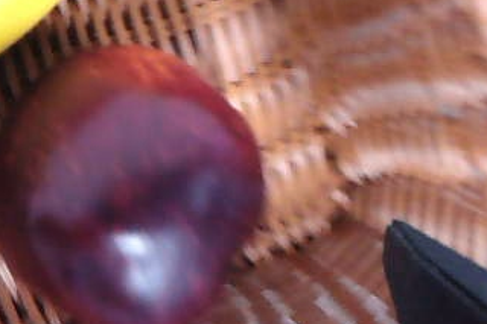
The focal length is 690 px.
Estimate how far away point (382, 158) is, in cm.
18.0
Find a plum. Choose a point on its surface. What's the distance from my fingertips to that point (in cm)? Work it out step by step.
Where the fingertips would meet: at (155, 244), depth: about 12.3 cm
Plum: at (128, 192), depth: about 13.1 cm
Forward = object depth - fingertip depth = 13.1 - 12.3 = 0.8 cm
Right of the fingertips: about -0.5 cm
Down from the fingertips: about -0.8 cm
Distance = sqrt(forward^2 + right^2 + down^2) = sqrt(0.8^2 + (-0.5)^2 + (-0.8)^2) = 1.2 cm
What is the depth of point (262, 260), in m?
0.196
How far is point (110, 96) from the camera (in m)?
0.137
